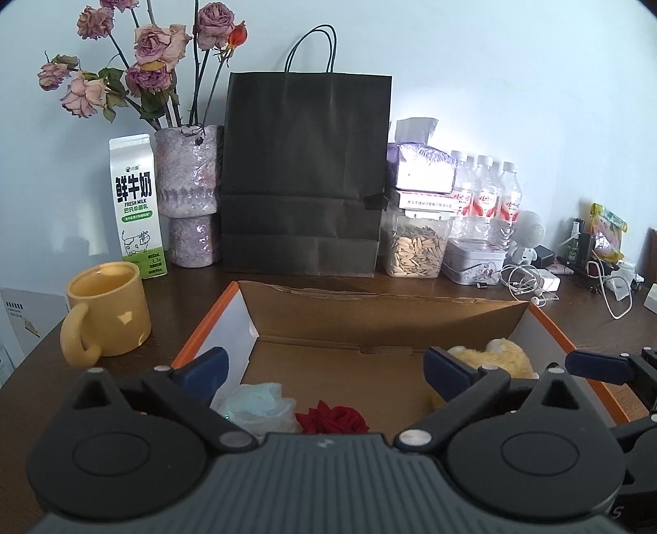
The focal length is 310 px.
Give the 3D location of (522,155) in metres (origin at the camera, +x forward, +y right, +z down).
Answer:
(0.536, 0.430, -0.261)

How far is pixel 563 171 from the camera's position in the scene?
0.548 meters

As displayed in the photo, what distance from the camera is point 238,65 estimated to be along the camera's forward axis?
45.1 centimetres

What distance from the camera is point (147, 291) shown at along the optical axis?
410mm

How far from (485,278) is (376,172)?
0.886 ft

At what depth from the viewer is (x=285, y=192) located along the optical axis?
0.459 m

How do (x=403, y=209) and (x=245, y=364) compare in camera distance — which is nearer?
(x=245, y=364)

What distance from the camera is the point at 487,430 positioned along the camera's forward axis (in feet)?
0.185

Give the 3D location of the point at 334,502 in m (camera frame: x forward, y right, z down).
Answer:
(0.041, 0.001, 0.039)

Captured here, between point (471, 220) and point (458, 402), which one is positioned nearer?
point (458, 402)

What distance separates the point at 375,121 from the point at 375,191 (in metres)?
0.108

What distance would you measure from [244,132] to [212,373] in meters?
0.406

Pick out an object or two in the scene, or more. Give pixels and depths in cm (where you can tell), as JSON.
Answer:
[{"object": "yellow mug", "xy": [109, 314], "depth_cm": 25.3}, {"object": "crumpled clear plastic wrap", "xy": [257, 405]}, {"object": "seed jar", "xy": [417, 242], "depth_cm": 48.5}, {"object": "red rose", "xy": [331, 419], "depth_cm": 19.5}, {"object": "black paper bag", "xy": [304, 177], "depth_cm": 45.2}, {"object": "milk carton", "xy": [138, 206], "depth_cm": 39.8}]

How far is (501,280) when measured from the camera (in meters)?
0.506

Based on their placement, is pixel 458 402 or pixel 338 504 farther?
pixel 458 402

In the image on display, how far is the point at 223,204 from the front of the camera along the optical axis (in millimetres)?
459

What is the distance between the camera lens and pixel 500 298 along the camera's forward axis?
45.9cm

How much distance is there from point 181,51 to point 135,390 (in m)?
0.427
